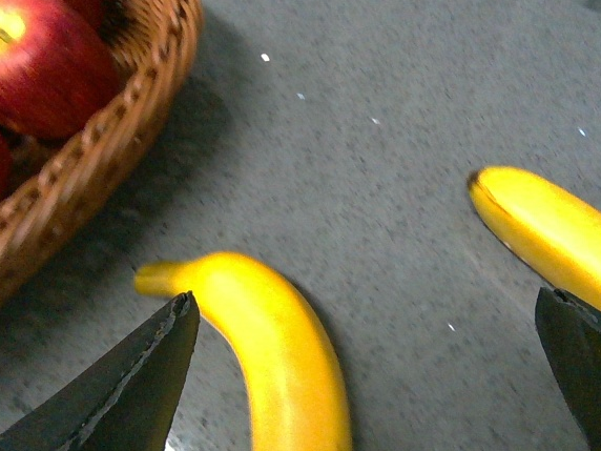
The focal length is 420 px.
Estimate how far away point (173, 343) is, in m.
0.083
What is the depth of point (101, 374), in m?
0.071
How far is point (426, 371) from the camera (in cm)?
19.5
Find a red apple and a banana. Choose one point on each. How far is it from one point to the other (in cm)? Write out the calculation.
Red apple: pixel (49, 70), depth ≈ 19.3 cm
Banana: pixel (579, 249), depth ≈ 18.9 cm
Gap in the image plane ≈ 25.7 cm
Depth gap = 19.3 - 18.9 = 0.4 cm
Distance = sqrt(gap in the image plane^2 + depth gap^2) = sqrt(25.7^2 + 0.4^2) = 25.7 cm
